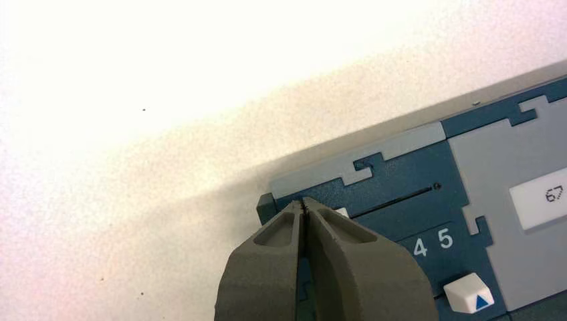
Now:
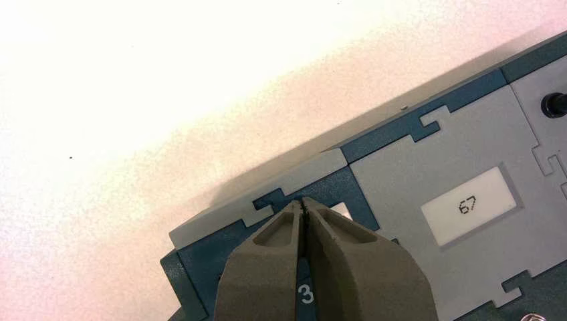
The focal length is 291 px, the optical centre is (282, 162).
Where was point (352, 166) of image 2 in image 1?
[449, 140]
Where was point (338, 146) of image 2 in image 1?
[439, 120]
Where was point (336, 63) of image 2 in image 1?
[411, 54]
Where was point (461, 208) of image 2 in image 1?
[548, 196]
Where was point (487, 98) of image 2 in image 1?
out of view
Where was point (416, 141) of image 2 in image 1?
[513, 125]
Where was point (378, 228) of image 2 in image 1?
[468, 203]
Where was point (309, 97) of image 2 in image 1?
[381, 84]
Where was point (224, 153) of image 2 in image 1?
[294, 126]
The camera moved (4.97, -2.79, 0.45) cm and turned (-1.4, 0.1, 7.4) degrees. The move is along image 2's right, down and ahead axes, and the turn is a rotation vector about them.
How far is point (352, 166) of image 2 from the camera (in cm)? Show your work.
Match in image 1: (449, 140)
Lens distortion: small
With the camera's turn undone = (449, 140) rotated by (1.4, -0.1, -7.4) degrees = (444, 112)
Disparity in x = 444 − 352 = 92 px
Pixels from centre = 444 − 282 = 162 px
Depth = (focal length × move right − pixels from centre × move ahead) / disparity = (291 × 4.97 − 162 × 0.45) / 92 = (1446.27 − 72.9) / 92 = 1373.37 / 92 = 14.9 cm
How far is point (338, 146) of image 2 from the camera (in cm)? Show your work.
Match in image 1: (439, 120)
Lens distortion: small
With the camera's turn undone = (439, 120) rotated by (1.4, -0.1, -7.4) degrees = (432, 93)
Disparity in x = 432 − 338 = 94 px
Pixels from centre = 432 − 282 = 150 px
Depth = (focal length × move right − pixels from centre × move ahead) / disparity = (291 × 4.97 − 150 × 0.45) / 94 = (1446.27 − 67.5) / 94 = 1378.77 / 94 = 14.7 cm
